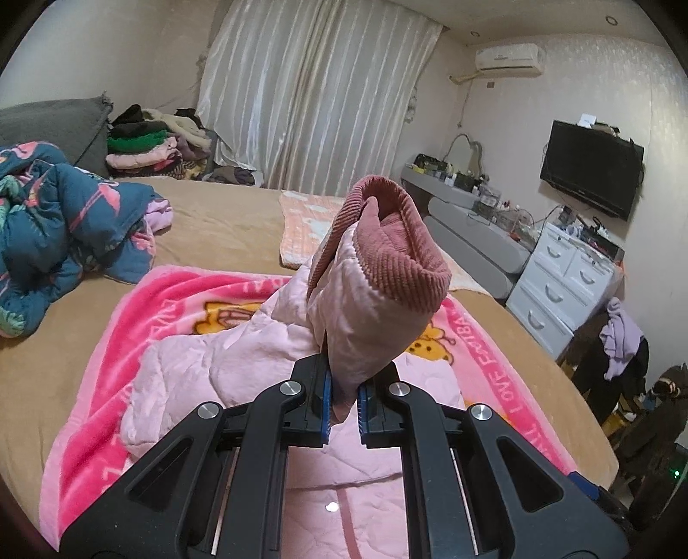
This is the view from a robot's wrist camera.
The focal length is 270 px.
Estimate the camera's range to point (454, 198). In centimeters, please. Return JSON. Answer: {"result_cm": 208.5}
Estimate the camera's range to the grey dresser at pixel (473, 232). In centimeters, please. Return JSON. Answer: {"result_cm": 180.2}
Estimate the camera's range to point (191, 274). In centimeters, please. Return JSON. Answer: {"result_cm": 58.8}
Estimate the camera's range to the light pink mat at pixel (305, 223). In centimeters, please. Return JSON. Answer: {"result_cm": 114.7}
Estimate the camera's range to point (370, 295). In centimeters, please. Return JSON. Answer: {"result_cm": 7.2}
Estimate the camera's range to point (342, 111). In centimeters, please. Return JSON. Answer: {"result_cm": 228.9}
